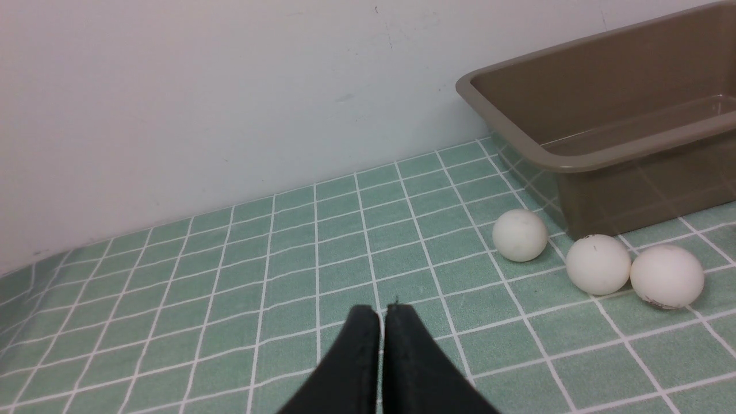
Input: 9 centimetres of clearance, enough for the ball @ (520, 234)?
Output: yes
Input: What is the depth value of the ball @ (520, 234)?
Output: Roughly 37.9 centimetres.
